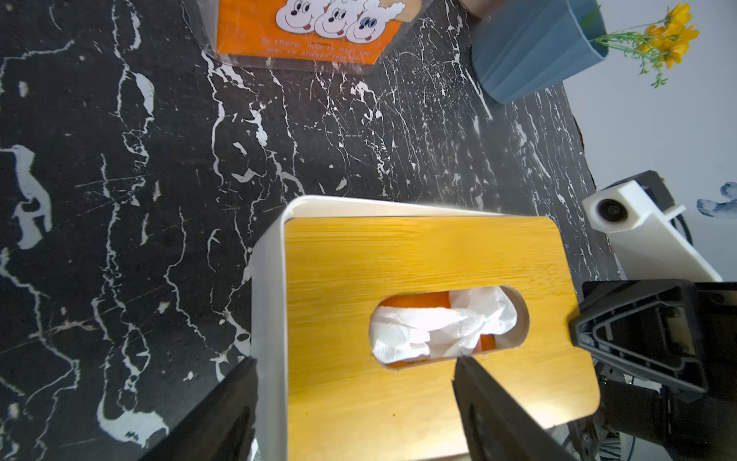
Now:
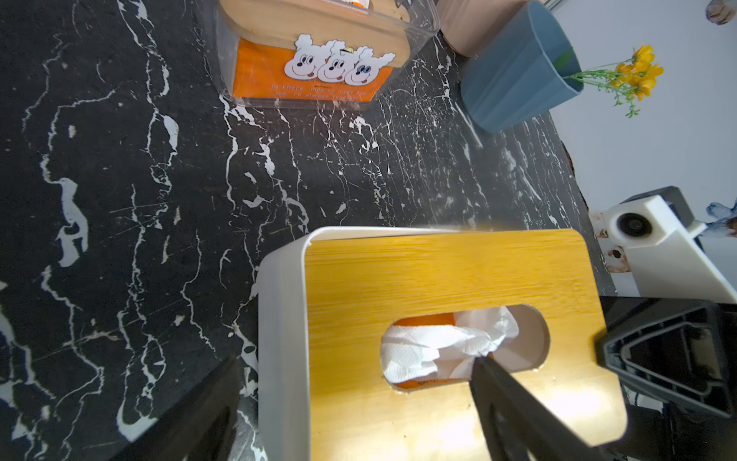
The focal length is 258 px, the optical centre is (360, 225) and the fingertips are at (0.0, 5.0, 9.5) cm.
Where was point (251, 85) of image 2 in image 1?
[238, 39]
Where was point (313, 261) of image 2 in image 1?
[300, 238]
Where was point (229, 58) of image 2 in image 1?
[210, 4]
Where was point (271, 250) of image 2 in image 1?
[264, 229]
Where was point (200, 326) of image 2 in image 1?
[187, 313]
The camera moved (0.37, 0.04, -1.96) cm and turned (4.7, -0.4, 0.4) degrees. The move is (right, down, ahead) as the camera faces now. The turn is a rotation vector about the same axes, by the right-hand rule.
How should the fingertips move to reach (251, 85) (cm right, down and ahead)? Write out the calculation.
Match in image 1: (238, 39)
Lens distortion: small
Corrected for the turn = (238, 39) rotated by (-4.7, 0.4, -0.4) degrees = (245, 71)
Disparity in y = 71 - 85 = -14 px
Pixels from centre = 71 - 225 = -154 px
Depth = (focal length × move down - pixels from centre × move ahead) / disparity = (258 × 0.04 - (-154) × (-1.96)) / (-14) = (10.32 - 301.84) / (-14) = -291.52 / (-14) = 20.8 cm
Right of the camera ≈ -8.8 cm
Down from the camera ≈ -10.6 cm
From the fingertips = (right, down, depth) - fingertips = (-8.8, -10.6, 20.8) - (0.0, 5.0, 9.5) = (-8.8, -15.6, 11.3) cm
If I closed now, would that point be between the fingertips? no
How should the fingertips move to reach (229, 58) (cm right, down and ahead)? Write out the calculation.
Match in image 1: (210, 4)
Lens distortion: small
Corrected for the turn = (210, 4) rotated by (-4.7, 0.4, -0.4) degrees = (220, 40)
Disparity in y = 40 - 58 = -18 px
Pixels from centre = 40 - 225 = -185 px
Depth = (focal length × move down - pixels from centre × move ahead) / disparity = (258 × 0.04 - (-185) × (-1.96)) / (-18) = (10.32 - 362.6) / (-18) = -352.28 / (-18) = 19.6 cm
Right of the camera ≈ -9.9 cm
Down from the camera ≈ -11.9 cm
From the fingertips = (right, down, depth) - fingertips = (-9.9, -11.9, 19.6) - (0.0, 5.0, 9.5) = (-9.9, -16.9, 10.1) cm
If I closed now, would that point be between the fingertips? no
